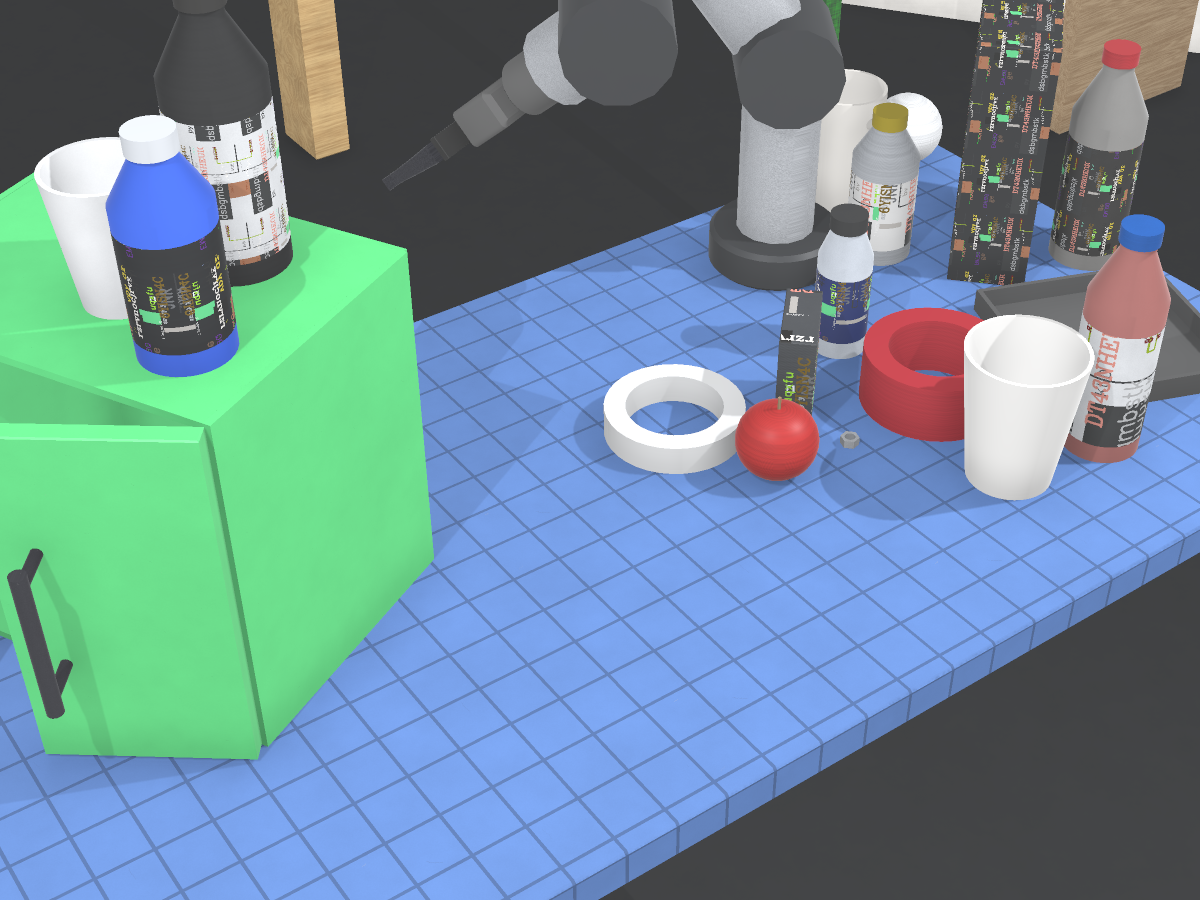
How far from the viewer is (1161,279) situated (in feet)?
4.142

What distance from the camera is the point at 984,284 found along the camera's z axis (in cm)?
154.0

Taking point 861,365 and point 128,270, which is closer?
point 128,270

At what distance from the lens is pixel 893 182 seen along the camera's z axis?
151.4cm

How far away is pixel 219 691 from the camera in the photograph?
1075 millimetres

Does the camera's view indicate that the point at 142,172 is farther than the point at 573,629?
No

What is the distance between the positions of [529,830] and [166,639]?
0.245 metres

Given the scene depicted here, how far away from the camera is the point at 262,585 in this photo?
1062mm

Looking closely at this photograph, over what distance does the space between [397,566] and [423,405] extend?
0.225m

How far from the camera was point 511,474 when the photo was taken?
4.391 feet

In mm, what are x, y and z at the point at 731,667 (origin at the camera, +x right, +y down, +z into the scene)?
(87, 144, 1175)

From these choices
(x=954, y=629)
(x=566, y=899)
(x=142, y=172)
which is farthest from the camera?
(x=954, y=629)

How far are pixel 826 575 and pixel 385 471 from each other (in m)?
0.320

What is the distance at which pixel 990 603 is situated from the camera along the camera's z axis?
1222 mm

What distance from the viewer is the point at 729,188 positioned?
351.8 cm

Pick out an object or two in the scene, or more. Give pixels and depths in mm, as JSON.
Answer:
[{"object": "bottle", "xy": [886, 182], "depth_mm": 1514}]

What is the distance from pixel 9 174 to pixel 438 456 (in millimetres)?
2537

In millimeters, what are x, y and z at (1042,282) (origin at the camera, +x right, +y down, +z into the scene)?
(376, -142, 1506)
